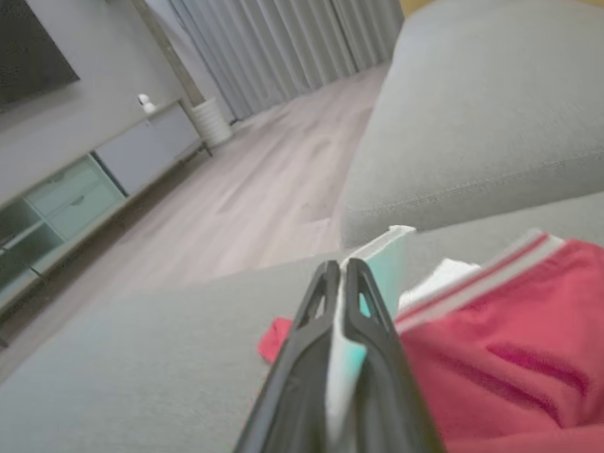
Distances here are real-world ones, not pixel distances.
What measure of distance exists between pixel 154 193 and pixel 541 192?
2.829 metres

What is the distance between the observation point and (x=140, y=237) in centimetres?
210.6

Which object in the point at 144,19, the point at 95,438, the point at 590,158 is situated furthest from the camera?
the point at 144,19

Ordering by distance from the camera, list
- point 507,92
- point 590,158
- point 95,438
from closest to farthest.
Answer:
1. point 95,438
2. point 590,158
3. point 507,92

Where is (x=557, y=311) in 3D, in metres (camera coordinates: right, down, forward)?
(0.120, 0.040, 0.158)

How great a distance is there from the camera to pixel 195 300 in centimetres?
41.4

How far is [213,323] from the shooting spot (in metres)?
0.348

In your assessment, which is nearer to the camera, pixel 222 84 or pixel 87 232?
pixel 87 232

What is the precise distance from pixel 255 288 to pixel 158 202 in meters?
2.400

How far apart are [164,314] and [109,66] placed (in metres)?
2.952

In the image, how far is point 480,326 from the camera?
0.177 metres

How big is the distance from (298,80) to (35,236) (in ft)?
8.515

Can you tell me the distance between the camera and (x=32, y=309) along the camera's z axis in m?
1.896

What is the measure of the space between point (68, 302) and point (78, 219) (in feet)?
1.624

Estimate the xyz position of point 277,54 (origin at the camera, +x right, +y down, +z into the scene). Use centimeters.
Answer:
(-22.6, -162.0, 355.7)

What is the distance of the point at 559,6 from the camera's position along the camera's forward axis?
32.59 inches

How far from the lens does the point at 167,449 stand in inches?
9.52

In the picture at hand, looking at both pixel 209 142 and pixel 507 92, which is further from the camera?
pixel 209 142

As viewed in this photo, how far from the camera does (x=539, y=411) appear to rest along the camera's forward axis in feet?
0.459

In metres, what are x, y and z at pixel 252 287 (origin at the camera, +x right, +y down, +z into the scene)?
(-0.050, 0.063, 0.378)

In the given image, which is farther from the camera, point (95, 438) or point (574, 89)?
point (574, 89)

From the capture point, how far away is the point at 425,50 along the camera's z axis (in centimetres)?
103.5

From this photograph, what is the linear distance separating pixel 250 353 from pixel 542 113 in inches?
17.66
